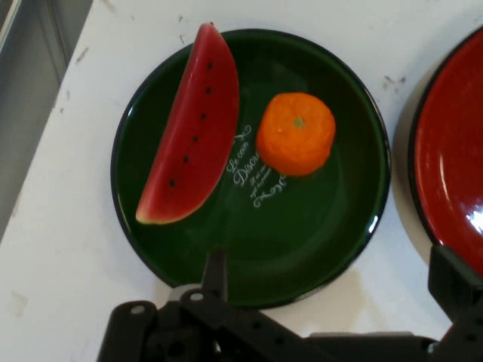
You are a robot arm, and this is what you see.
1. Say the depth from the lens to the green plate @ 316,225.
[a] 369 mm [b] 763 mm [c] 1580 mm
a
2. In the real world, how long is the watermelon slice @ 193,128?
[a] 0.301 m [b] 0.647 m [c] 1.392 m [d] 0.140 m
d
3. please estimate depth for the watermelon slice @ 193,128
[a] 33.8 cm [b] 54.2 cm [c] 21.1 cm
a
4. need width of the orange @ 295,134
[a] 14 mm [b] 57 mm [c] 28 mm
b
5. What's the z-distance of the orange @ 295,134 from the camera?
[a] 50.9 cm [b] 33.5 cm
b
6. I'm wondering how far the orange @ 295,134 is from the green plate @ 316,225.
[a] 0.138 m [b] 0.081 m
b
